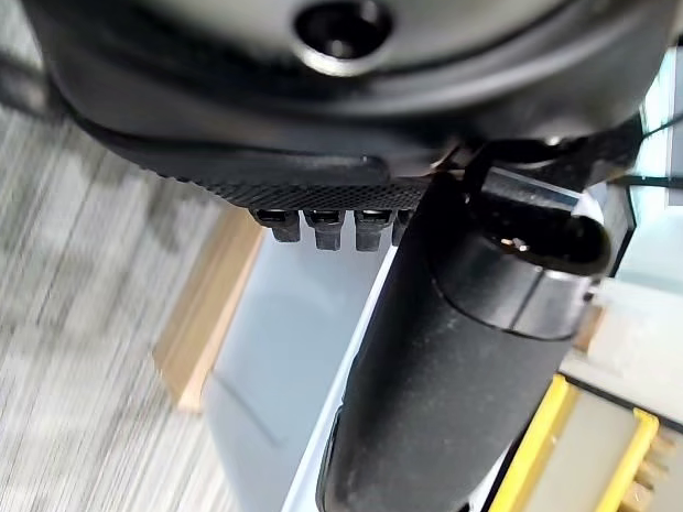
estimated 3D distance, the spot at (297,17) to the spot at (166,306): 67.0 centimeters.
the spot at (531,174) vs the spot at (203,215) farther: The spot at (203,215).
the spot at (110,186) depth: 53.0 centimeters.
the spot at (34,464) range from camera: 57.1 centimeters.
